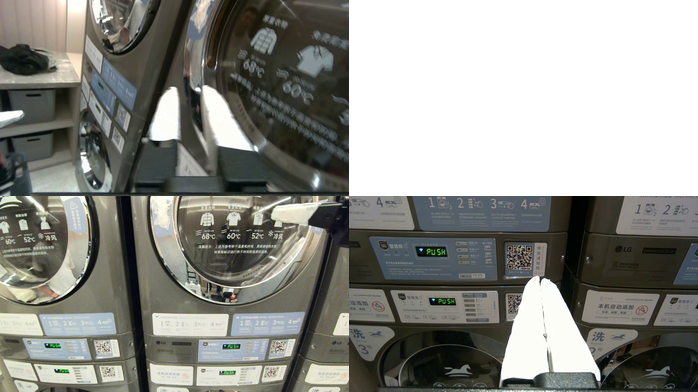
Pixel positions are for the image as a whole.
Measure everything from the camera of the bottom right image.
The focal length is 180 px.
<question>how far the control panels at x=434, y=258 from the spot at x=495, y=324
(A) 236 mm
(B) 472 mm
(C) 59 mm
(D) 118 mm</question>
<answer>A</answer>
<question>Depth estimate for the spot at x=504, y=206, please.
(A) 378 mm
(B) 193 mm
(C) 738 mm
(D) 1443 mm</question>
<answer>A</answer>
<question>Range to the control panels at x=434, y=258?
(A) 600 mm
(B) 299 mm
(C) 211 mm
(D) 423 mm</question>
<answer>D</answer>
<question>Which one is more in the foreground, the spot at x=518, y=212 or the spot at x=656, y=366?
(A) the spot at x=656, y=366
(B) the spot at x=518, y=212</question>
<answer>B</answer>
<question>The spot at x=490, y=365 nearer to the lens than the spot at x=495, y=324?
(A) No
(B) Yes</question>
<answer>A</answer>
